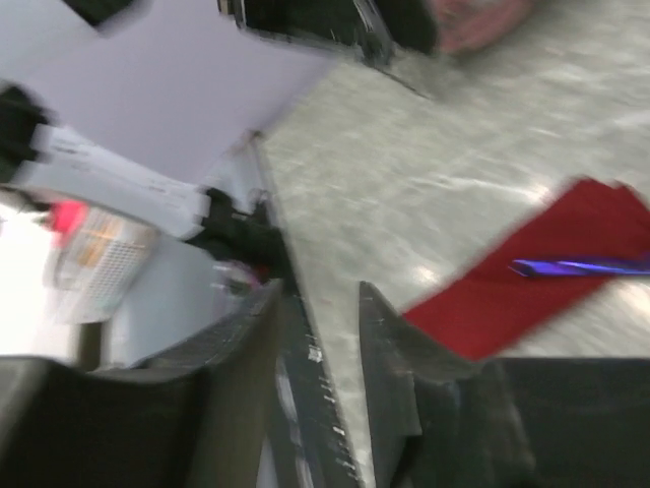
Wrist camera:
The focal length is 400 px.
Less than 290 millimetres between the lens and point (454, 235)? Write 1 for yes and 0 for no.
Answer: 0
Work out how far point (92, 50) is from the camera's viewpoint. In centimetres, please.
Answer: 63.7 centimetres
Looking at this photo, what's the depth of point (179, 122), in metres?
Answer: 0.772 metres
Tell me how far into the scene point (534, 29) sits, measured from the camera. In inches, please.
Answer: 18.6 inches
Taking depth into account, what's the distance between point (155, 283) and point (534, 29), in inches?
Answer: 33.0 inches
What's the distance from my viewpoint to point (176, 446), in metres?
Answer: 0.060 metres
